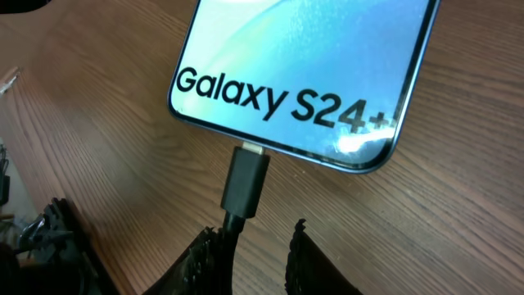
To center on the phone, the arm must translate right.
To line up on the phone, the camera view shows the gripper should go up.
